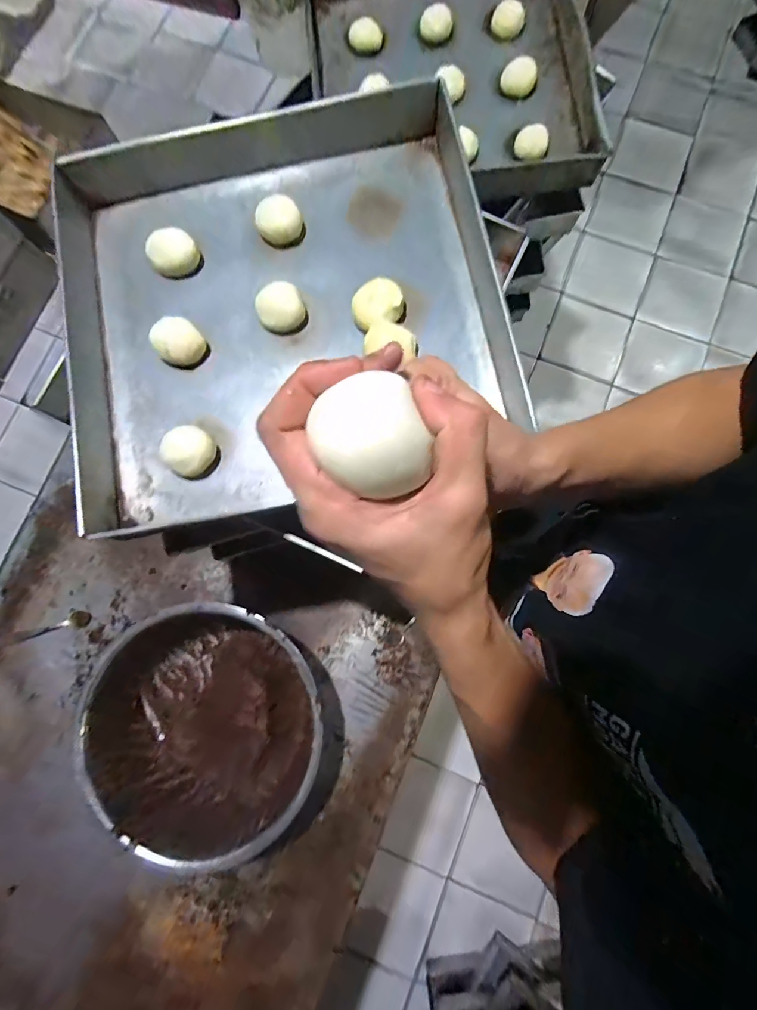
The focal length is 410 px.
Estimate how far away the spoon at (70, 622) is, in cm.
73.4
